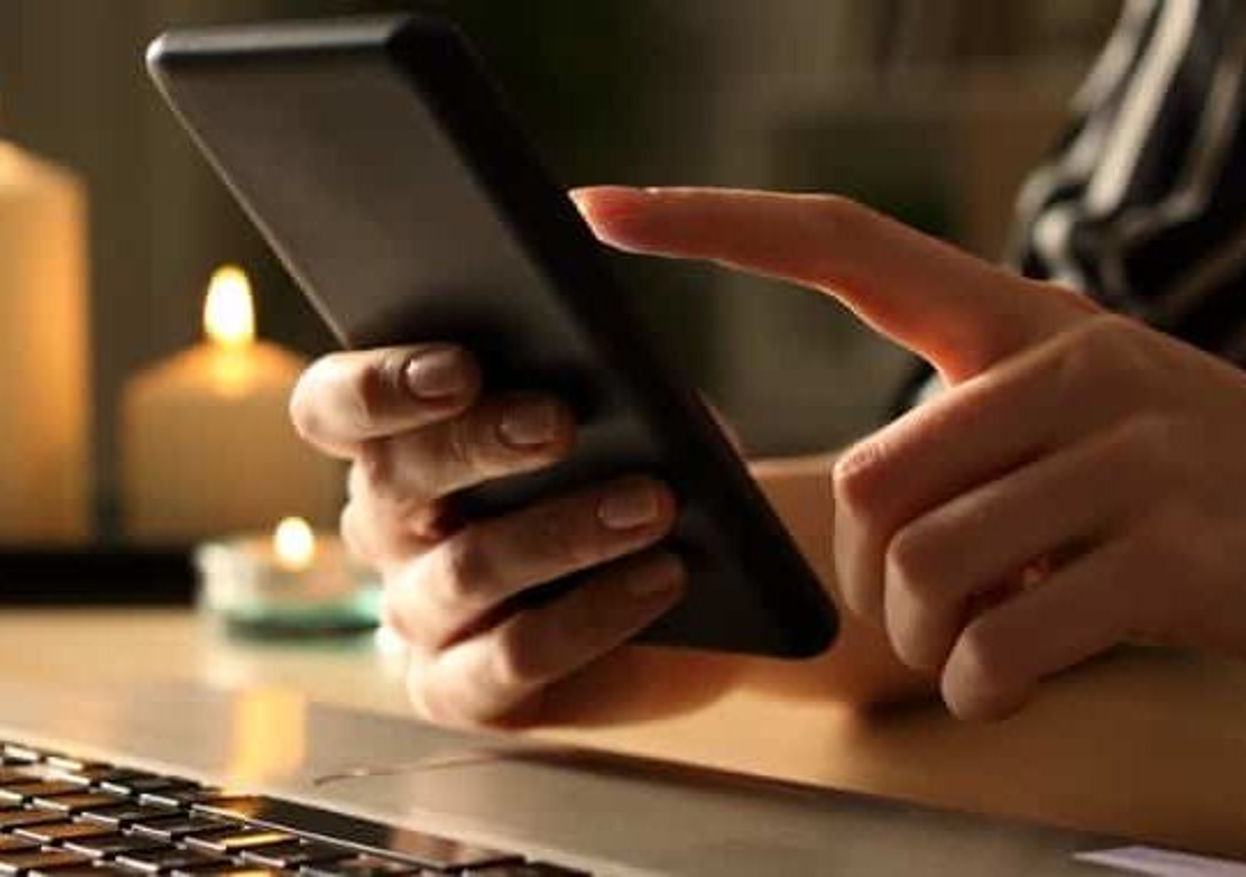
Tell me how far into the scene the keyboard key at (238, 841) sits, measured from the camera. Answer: 71.0 centimetres
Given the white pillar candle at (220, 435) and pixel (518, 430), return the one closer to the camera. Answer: pixel (518, 430)
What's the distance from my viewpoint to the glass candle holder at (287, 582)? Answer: 112.8 centimetres
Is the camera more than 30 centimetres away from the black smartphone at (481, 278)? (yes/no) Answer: yes
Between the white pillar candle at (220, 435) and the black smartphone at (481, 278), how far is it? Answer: 50.2 centimetres
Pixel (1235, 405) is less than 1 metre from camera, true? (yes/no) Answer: yes
